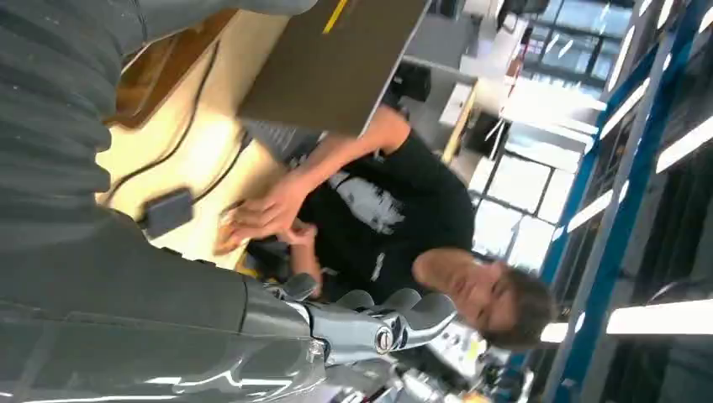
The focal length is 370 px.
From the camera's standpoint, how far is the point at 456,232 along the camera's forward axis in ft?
3.123

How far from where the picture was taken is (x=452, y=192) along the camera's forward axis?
0.951 metres

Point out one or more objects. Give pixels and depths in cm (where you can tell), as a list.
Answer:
- ceiling light strips [657,319]
- person [395,218]: 98.1 cm

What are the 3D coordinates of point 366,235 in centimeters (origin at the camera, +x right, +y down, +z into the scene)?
(2.5, 8.6, 100.0)

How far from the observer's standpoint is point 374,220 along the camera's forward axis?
99.1cm

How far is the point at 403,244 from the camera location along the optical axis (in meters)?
0.978

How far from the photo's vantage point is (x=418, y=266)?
96.5cm

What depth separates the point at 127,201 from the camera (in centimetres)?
39.5

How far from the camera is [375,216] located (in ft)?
3.246

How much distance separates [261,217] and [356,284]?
48.0 cm

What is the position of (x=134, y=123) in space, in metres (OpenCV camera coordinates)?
(-0.159, -0.058, 0.259)

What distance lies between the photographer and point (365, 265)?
3.278ft
